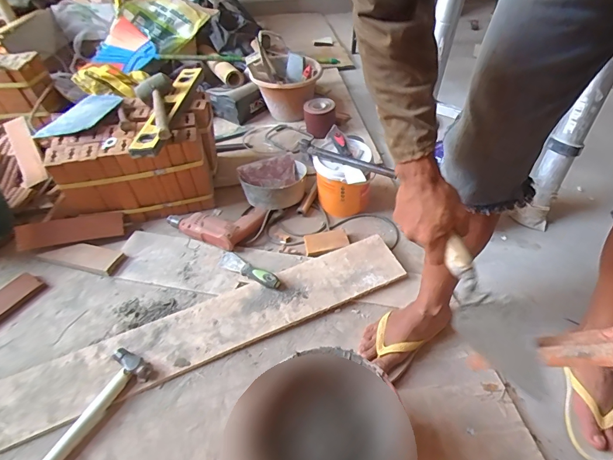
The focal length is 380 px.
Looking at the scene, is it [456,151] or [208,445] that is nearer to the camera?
[456,151]

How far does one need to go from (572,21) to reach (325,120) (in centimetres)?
96.5

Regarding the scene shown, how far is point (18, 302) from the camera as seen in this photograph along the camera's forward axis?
0.929 metres

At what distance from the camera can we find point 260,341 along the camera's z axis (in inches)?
32.58

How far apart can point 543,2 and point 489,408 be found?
67.5 centimetres

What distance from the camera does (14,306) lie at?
92.6cm

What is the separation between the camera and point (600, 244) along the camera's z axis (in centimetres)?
93.8

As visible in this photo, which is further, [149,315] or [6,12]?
[6,12]

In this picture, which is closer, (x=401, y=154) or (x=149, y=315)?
(x=401, y=154)

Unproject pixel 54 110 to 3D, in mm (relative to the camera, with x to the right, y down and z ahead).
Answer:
(-872, -422, 1414)

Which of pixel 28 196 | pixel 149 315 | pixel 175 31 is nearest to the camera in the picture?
pixel 149 315

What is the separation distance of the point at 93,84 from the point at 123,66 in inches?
6.11

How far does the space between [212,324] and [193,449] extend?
9.29 inches

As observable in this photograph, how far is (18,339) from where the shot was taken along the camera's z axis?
880 millimetres

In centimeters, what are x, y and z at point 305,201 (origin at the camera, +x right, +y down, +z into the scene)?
(0.4, -8.2, 109.7)

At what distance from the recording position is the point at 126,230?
108.6 centimetres

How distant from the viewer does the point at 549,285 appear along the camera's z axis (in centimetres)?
90.4

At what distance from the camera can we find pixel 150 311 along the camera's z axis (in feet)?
2.958

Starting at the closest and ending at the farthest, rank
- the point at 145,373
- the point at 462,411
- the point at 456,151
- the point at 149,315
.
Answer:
the point at 456,151 < the point at 462,411 < the point at 145,373 < the point at 149,315

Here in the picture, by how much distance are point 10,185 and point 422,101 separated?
1.223 meters

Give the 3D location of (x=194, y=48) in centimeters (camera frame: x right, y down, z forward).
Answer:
(-44.3, -73.8, 157.3)

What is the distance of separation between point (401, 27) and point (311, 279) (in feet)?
2.080

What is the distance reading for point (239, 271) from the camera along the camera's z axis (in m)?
0.941
